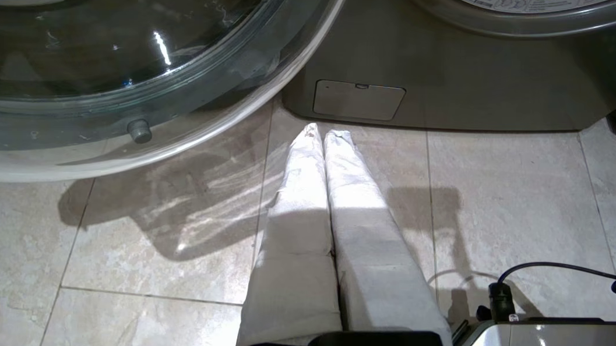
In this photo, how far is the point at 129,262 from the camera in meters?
0.681

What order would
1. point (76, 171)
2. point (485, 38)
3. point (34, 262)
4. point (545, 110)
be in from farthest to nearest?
point (545, 110)
point (34, 262)
point (485, 38)
point (76, 171)

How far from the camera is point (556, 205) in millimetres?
783

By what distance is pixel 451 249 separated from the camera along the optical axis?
2.402ft

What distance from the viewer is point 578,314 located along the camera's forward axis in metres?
0.699

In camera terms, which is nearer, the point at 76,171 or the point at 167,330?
the point at 76,171

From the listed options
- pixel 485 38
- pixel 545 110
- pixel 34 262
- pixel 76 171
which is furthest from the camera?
pixel 545 110

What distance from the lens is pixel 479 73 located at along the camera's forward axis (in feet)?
2.138

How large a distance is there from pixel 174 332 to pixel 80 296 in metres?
0.181

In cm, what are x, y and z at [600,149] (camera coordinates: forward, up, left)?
(84.3, 4.9, -62.4)

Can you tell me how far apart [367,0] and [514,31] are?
0.226 m

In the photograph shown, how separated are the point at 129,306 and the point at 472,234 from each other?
646mm

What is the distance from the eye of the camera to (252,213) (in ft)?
2.410

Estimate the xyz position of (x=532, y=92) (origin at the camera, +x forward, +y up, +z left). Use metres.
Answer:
(0.704, 0.146, -0.404)

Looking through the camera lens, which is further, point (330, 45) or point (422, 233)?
point (422, 233)

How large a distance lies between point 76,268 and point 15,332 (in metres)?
0.133

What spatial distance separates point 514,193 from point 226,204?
1.892 feet

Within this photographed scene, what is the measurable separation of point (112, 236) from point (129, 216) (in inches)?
1.79

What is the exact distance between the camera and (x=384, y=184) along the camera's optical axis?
775 mm

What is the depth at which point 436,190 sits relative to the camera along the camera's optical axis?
0.780 m

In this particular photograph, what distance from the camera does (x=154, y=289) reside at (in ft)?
2.182

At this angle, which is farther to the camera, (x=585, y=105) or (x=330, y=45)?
(x=585, y=105)

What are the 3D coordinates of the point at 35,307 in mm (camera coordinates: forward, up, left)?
(640, -235, 475)
